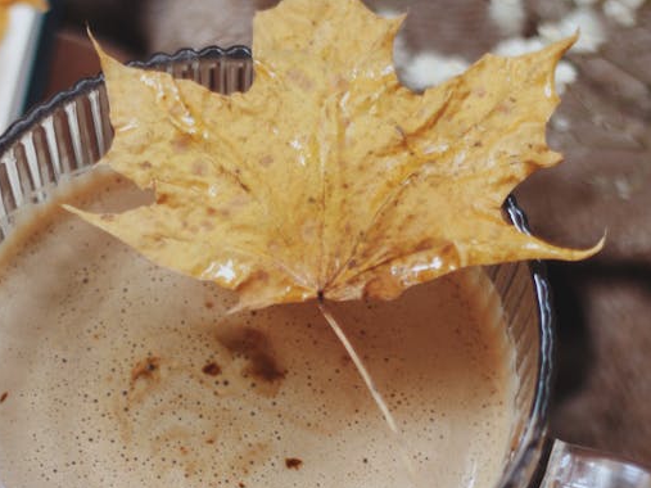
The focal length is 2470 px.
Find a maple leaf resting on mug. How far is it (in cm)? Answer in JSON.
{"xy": [328, 159], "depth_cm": 36.0}
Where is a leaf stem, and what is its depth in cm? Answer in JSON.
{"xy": [410, 466], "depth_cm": 37.2}
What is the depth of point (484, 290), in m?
0.382
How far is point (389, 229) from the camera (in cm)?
36.1
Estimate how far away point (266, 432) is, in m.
0.374
